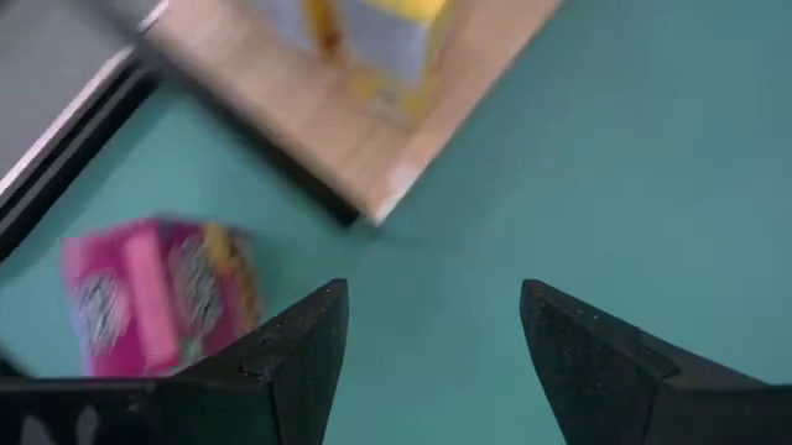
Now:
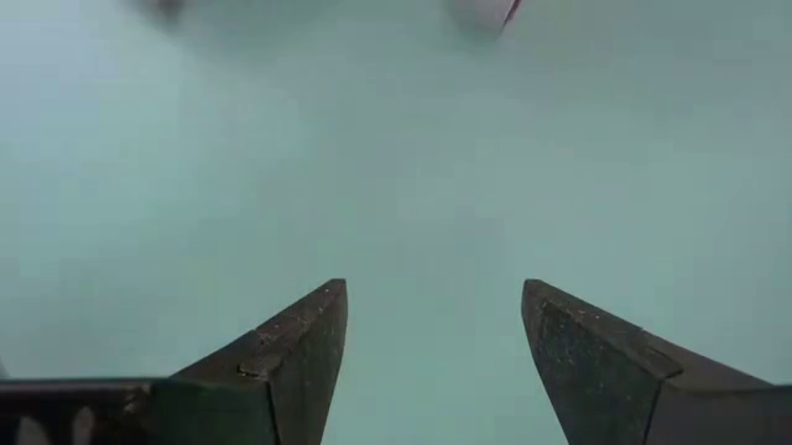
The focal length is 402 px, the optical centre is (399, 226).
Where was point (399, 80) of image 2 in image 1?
[587, 214]
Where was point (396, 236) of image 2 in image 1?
hidden
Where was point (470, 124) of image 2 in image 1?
[661, 230]
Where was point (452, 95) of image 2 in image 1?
[636, 211]
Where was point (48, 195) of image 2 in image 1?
hidden
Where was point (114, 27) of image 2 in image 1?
[325, 251]
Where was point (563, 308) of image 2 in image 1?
on the gripper
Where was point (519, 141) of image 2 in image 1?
[706, 231]
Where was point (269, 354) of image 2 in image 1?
on the gripper
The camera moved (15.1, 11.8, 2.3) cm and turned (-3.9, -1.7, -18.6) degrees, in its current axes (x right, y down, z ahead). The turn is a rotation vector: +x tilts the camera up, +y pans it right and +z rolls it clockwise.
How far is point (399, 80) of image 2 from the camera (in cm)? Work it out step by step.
Same point in image 1: (587, 214)
Lens distortion: small
Corrected for the turn = (587, 214) rotated by (3.9, 1.7, 18.6) degrees = (600, 250)
Parallax in x = 600 − 399 = 201 px
Pixels from centre = 600 − 399 = 201 px
Depth = (focal length × move right − pixels from centre × move ahead) / parallax = (402 × 15.1 − 201 × 2.3) / 201 = (6070.2 − 462.3) / 201 = 5607.9 / 201 = 27.9 cm
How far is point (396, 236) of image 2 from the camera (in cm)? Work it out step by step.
Same point in image 1: hidden, so can't triangulate
Depth ≈ 27.4 cm
